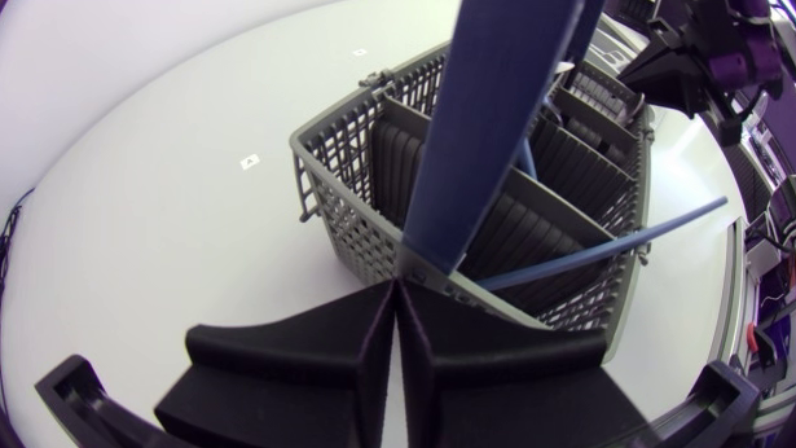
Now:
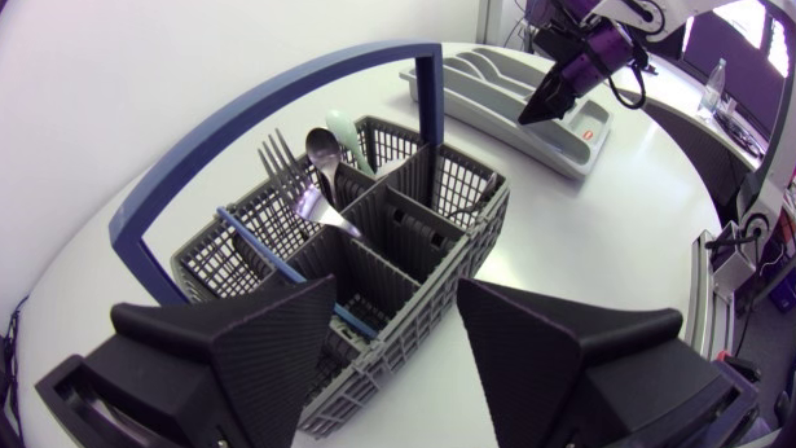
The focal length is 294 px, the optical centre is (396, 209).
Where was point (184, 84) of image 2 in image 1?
out of view
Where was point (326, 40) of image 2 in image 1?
out of view
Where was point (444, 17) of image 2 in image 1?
out of view
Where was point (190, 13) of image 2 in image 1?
out of view
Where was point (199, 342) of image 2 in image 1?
on the gripper
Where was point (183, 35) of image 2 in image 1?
out of view
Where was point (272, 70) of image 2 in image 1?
out of view
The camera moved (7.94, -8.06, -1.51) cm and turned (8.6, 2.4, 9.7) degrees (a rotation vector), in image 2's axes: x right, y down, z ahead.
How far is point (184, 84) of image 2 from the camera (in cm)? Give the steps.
Match in image 1: out of view, so can't triangulate
Estimated depth ≈ 44.1 cm
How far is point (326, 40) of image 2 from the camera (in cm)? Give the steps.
Match in image 1: out of view, so can't triangulate
Estimated depth ≈ 65.8 cm
